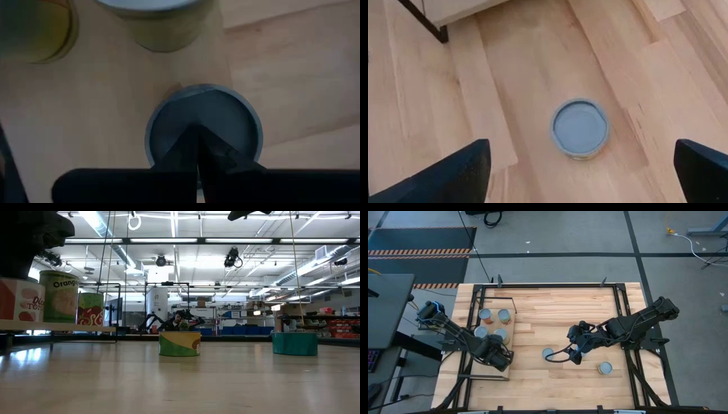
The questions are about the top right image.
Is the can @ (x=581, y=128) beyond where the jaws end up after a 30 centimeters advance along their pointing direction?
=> no
